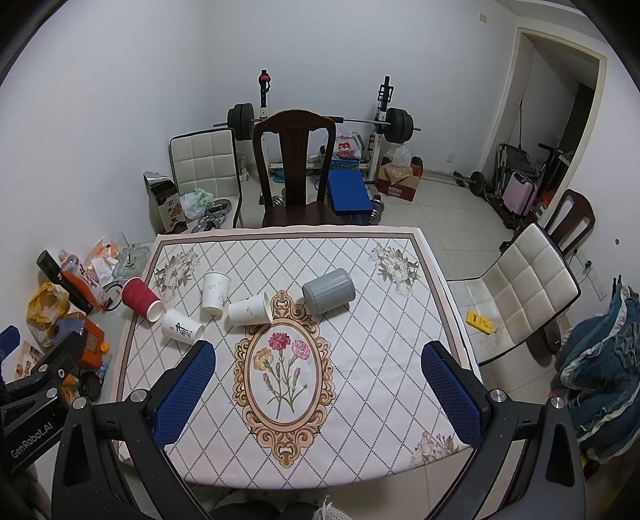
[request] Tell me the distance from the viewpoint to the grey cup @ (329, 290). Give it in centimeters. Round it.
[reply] 54 cm.
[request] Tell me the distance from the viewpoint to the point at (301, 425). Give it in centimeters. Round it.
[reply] 42 cm.
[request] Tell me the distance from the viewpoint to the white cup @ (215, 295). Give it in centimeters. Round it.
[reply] 54 cm.
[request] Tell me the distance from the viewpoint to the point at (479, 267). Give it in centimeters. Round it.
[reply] 170 cm.
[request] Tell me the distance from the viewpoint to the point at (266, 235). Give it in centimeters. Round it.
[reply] 74 cm.
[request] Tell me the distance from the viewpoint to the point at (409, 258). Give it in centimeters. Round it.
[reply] 71 cm.
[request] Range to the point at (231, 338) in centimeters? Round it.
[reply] 53 cm.
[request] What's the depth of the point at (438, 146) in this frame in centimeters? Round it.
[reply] 225 cm.
